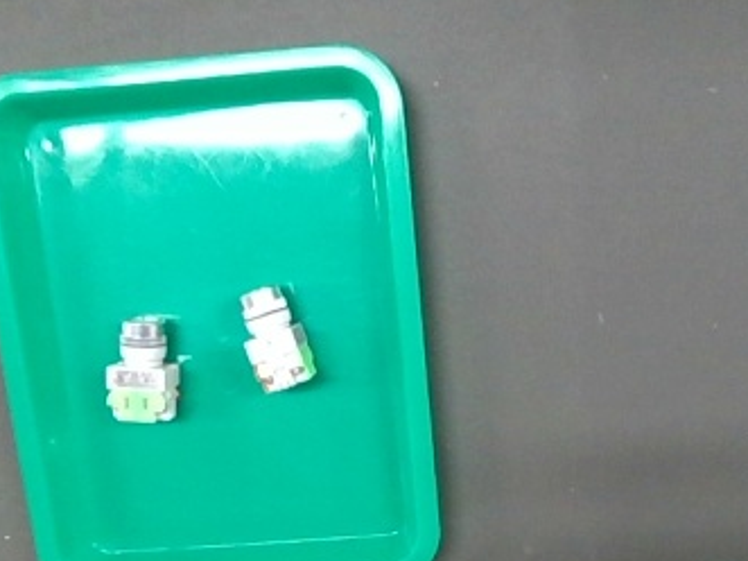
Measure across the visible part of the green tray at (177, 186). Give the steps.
Physical size ≈ 26.3 cm
Edge pixels: (0, 348), (419, 310)
Apparent size = √((419 - 0)² + (348 - 310)²) = 421 px
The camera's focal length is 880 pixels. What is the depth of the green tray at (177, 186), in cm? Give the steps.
Distance = focal length × physical size / apparent size = 880 × 26.3 / 421 = 55.0 cm
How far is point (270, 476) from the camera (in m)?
0.584
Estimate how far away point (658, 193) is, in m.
0.543
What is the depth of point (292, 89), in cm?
52.9
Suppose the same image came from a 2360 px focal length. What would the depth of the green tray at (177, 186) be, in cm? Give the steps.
Distance = focal length × physical size / apparent size = 2360 × 26.3 / 421 = 147.4 cm
